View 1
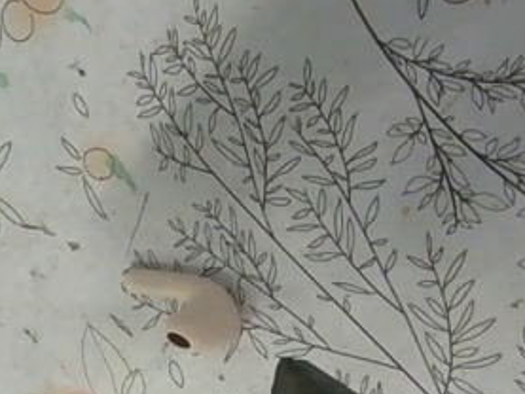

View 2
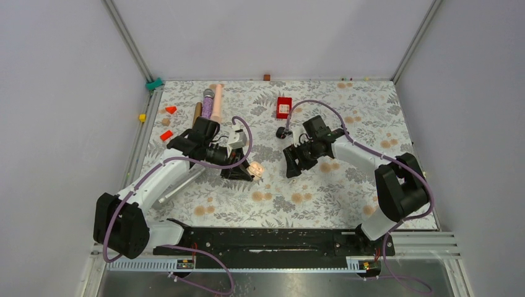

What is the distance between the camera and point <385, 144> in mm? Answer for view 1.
Approximately 180 mm.
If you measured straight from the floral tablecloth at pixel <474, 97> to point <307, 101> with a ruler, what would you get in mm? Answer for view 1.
Approximately 33 mm.
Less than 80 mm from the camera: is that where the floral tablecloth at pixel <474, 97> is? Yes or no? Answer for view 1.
No.
